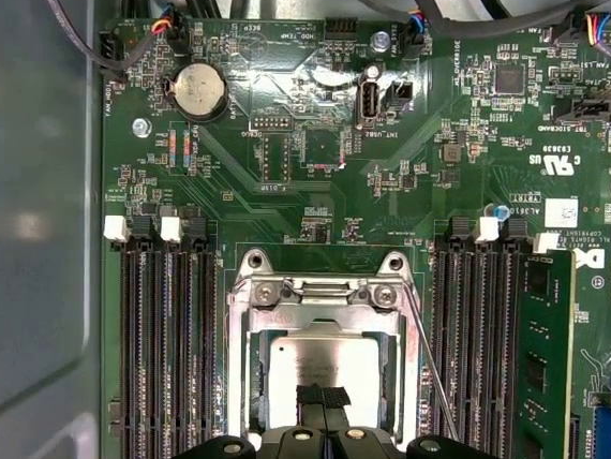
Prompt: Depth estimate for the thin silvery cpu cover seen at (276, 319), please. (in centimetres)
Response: around 16.2 centimetres

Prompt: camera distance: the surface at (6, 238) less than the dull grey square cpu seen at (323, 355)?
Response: yes

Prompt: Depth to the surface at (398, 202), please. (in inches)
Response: around 6.7 inches

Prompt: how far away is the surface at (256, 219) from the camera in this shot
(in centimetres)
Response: around 16.9 centimetres

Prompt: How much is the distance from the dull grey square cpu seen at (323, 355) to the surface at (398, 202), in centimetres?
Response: around 6.7 centimetres

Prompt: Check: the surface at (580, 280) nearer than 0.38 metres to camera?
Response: yes

